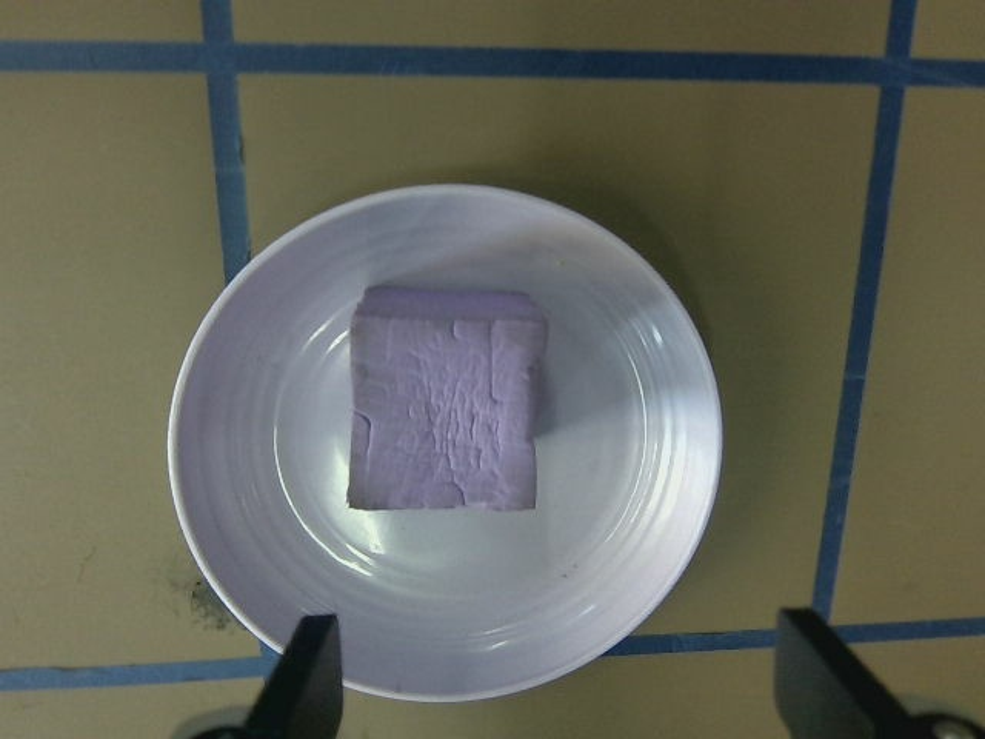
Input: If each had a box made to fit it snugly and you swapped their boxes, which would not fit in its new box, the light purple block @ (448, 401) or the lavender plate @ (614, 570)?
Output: the lavender plate
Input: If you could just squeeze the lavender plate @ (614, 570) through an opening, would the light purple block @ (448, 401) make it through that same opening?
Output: yes
